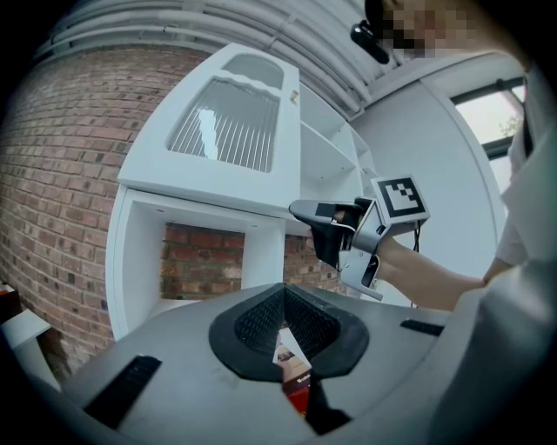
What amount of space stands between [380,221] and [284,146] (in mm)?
237

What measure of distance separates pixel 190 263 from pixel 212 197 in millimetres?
351

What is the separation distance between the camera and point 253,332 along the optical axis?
0.215 feet

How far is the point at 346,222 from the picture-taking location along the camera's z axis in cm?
17.0

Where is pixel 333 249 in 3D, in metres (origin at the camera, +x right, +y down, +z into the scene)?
(0.084, 0.046, 0.198)

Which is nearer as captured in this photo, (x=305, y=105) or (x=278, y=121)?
(x=278, y=121)

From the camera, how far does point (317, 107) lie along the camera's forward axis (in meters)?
0.54

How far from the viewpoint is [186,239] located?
39.7 cm

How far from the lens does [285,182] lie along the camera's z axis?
0.25 m

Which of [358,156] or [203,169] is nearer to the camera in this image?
[203,169]

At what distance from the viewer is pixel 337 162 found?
1.754ft

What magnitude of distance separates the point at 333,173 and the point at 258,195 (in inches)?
20.92

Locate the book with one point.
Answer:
(294, 368)

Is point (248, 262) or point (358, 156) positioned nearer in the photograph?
point (248, 262)

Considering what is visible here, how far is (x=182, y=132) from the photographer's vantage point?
0.545 feet

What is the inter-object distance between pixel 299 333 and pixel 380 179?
188 mm

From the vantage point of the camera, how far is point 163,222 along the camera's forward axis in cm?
32.2

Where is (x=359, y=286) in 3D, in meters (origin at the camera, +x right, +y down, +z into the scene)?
(0.096, 0.081, 0.136)
